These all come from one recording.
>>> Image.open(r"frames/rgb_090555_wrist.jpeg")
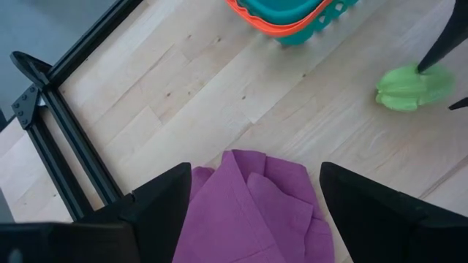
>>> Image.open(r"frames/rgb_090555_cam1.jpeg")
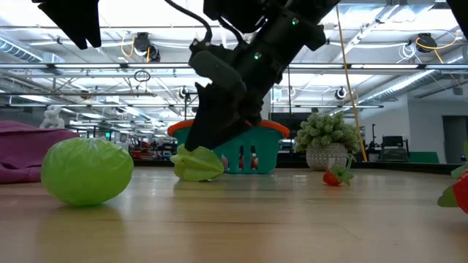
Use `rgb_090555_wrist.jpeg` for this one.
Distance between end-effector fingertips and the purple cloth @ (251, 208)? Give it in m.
The fingertips are 0.132 m from the purple cloth @ (251, 208).
